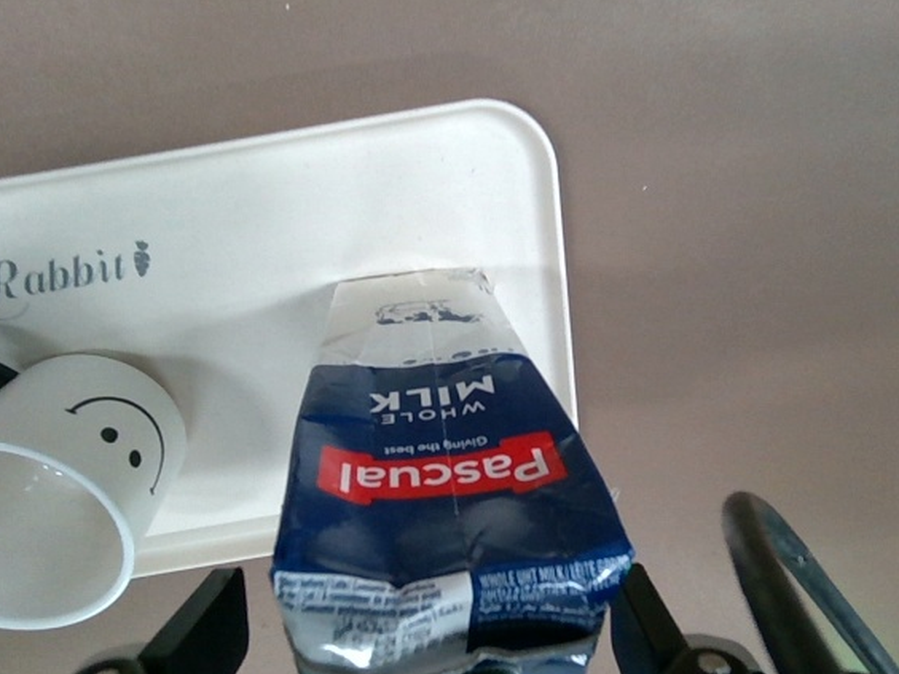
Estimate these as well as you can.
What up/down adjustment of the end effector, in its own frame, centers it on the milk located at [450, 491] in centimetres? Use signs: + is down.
-3.1

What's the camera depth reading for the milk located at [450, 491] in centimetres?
13.6

